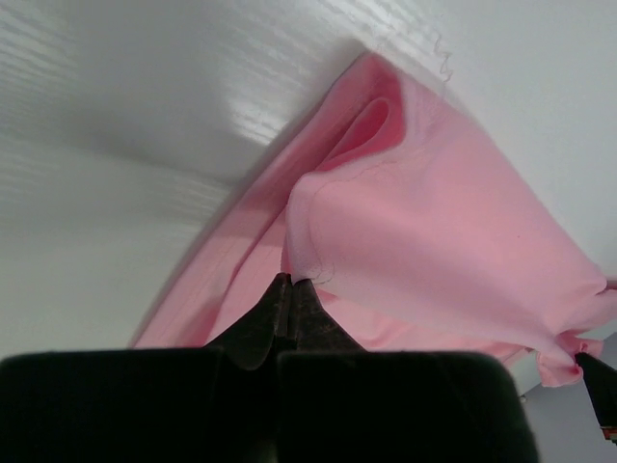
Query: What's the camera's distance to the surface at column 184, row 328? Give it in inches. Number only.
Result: 8.4
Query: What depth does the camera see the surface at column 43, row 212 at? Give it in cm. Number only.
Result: 13.8
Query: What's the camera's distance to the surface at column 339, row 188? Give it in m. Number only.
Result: 0.184
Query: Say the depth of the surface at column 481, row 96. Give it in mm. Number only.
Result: 178
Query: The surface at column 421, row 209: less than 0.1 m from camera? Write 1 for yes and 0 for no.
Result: 0
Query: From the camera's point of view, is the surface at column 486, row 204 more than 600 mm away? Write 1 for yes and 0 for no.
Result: 0
